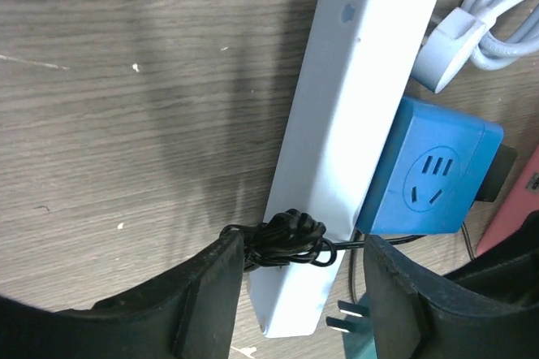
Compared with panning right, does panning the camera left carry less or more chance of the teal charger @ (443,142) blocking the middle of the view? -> less
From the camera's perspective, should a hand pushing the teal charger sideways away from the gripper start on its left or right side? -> left
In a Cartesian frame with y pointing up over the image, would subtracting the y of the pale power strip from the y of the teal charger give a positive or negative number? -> negative
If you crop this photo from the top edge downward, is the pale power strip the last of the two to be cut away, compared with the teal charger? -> no
